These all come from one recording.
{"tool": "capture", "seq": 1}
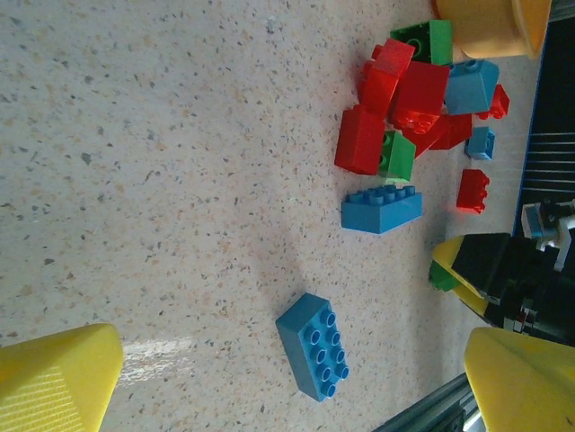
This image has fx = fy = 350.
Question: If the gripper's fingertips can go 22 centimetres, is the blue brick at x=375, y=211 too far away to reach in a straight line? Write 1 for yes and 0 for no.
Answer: 0

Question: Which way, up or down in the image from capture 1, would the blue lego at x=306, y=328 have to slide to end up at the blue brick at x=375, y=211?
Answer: up

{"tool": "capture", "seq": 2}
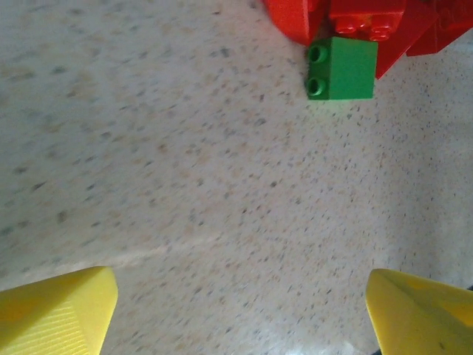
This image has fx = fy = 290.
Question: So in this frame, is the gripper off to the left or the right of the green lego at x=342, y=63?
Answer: left

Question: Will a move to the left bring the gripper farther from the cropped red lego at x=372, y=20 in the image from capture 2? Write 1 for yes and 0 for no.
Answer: 1

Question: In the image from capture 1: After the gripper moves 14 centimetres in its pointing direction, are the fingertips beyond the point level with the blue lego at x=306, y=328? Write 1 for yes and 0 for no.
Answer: 1

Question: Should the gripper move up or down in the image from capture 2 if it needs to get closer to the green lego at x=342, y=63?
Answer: up

